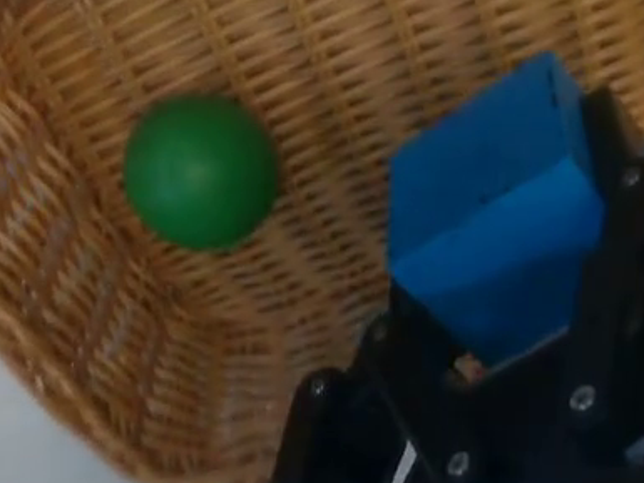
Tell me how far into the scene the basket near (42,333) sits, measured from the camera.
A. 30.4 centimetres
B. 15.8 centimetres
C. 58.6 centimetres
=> A
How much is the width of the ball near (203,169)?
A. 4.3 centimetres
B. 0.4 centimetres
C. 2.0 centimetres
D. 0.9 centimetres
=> A
